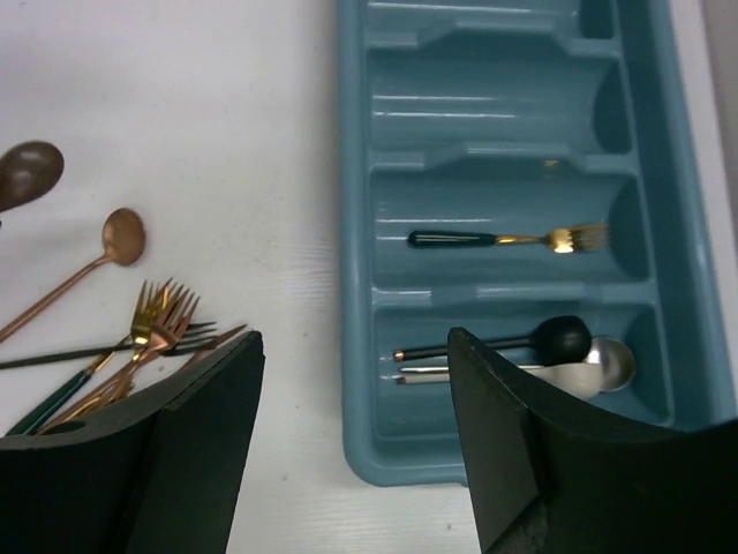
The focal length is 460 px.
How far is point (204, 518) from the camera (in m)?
0.10
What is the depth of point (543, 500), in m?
0.07
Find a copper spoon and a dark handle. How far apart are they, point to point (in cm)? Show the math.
Copper spoon: pixel (31, 166), depth ≈ 29.2 cm
Dark handle: pixel (421, 239), depth ≈ 42.4 cm
Offset across the image ≈ 27.0 cm
Depth offset = 42.4 - 29.2 = 13.2 cm
Total distance = √(offset across the image² + depth offset²) = √(27.0² + 13.2²) = 30.1 cm
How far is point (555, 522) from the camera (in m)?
0.07
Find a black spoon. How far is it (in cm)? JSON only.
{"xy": [562, 339], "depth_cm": 39.4}
